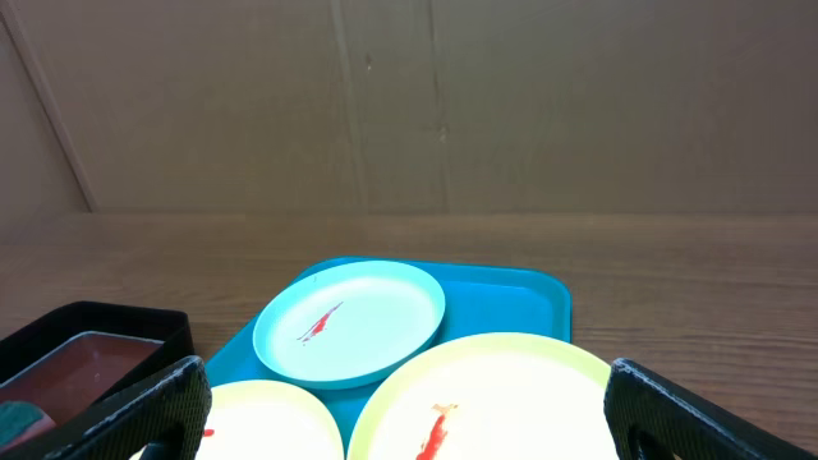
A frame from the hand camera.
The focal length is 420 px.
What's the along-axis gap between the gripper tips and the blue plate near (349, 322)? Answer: Roughly 26.8 cm
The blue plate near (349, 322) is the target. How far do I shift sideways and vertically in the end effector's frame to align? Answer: Left: 5.8 cm / down: 18.8 cm
